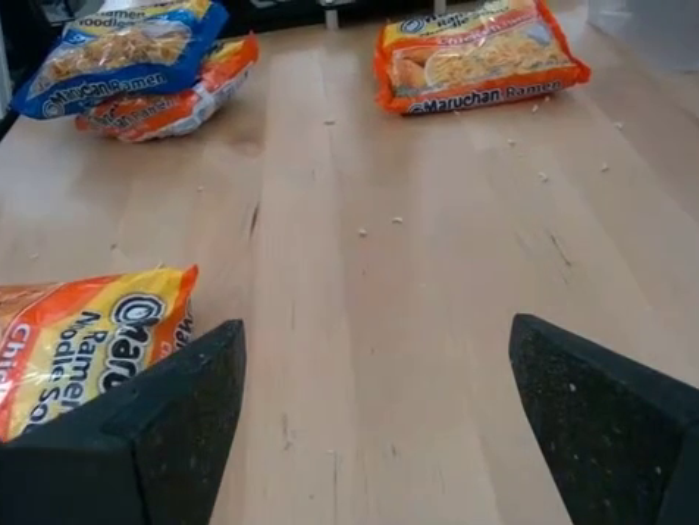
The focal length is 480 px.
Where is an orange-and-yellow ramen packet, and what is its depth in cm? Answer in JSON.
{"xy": [486, 56], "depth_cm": 33.5}
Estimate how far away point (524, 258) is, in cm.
24.5
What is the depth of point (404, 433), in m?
0.191
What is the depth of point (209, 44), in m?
0.358
